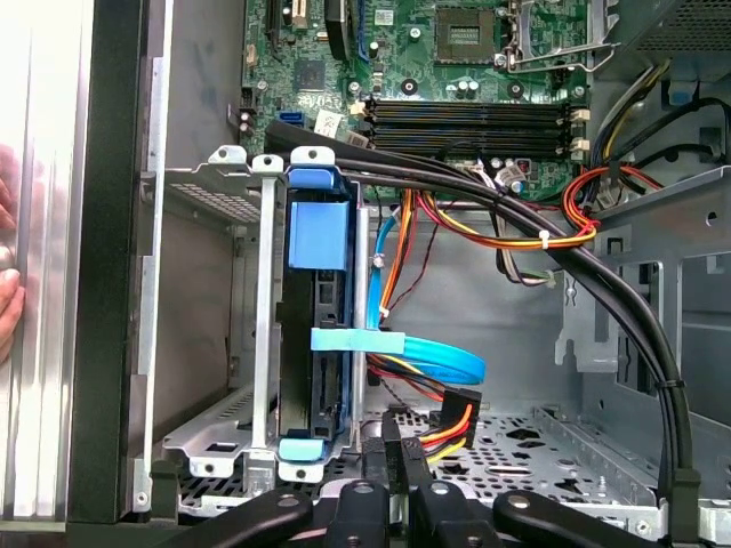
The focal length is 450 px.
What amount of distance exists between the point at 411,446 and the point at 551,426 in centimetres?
16.9

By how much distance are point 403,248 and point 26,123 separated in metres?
0.32

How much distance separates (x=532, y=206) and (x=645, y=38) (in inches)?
4.65

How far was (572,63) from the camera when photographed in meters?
0.30

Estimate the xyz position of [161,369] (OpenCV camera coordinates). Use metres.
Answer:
(-0.099, 0.044, 0.218)

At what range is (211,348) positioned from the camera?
11.42 inches

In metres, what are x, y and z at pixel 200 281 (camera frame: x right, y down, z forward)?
(-0.100, 0.002, 0.273)

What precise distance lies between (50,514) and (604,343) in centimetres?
41.1

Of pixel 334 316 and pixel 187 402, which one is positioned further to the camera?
pixel 187 402

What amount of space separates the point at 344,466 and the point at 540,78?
0.29 meters

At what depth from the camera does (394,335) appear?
0.17m

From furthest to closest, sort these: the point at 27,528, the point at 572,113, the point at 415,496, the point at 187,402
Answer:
1. the point at 27,528
2. the point at 572,113
3. the point at 187,402
4. the point at 415,496

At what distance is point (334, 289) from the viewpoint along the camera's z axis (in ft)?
0.59

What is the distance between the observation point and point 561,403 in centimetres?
32.4

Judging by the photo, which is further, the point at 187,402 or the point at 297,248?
the point at 187,402

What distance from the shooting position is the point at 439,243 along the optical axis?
0.33 metres

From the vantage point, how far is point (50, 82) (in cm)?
34.8

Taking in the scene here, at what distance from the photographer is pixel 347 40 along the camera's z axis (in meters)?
0.29

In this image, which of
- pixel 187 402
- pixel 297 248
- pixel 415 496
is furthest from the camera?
pixel 187 402

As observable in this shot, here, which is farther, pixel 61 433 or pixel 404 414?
pixel 61 433

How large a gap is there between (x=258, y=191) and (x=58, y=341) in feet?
0.77

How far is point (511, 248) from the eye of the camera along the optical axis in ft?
0.77

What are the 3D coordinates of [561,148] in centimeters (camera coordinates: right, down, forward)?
(13.4, -8.9, 30.8)
